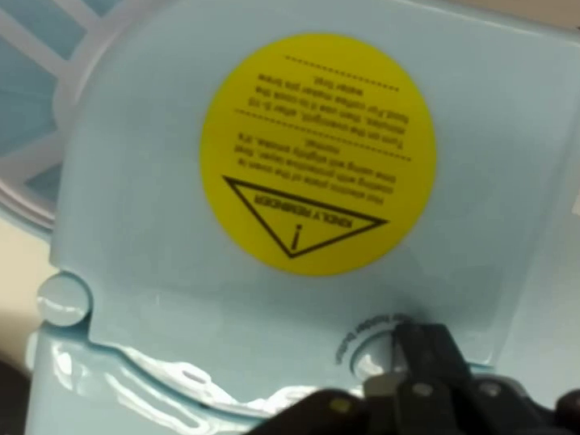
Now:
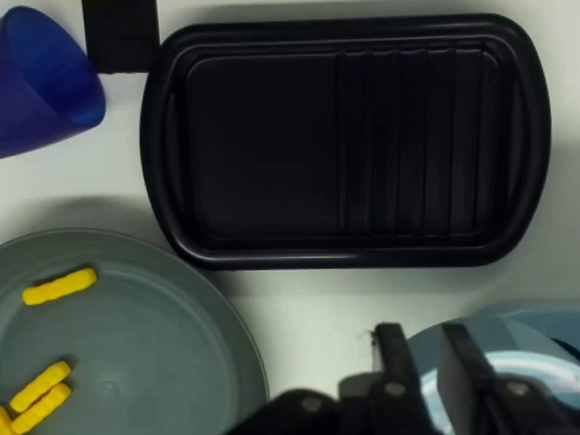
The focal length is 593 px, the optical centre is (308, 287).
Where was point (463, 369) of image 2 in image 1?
on the gripper
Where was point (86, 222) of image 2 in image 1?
out of view
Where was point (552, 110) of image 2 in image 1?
out of view
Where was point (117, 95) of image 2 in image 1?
out of view
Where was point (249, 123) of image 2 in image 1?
out of view
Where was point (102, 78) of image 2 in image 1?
out of view
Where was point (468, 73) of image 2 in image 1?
out of view
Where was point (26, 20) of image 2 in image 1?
out of view
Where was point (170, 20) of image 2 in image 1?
out of view
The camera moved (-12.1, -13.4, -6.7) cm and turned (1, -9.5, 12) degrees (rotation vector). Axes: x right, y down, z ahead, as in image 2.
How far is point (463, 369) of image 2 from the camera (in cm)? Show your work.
In image 1: it moves with the camera, so can't triangulate
Estimated depth ≈ 14.3 cm
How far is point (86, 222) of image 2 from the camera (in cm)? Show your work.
In image 1: out of view, so can't triangulate
Estimated depth ≈ 42.3 cm
